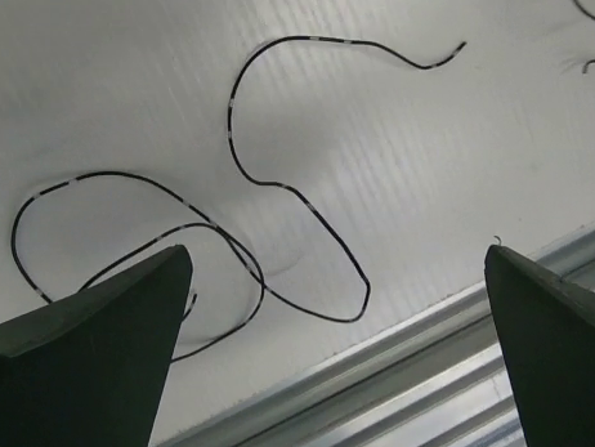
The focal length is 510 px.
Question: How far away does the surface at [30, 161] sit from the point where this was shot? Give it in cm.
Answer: 19.9cm

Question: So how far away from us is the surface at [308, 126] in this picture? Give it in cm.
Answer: 21.5cm

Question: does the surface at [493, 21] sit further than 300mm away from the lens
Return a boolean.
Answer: false

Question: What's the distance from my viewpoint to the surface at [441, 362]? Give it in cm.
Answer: 26.8cm

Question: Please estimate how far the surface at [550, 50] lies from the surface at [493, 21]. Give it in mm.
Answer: 34mm

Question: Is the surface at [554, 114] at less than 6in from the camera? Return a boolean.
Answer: false

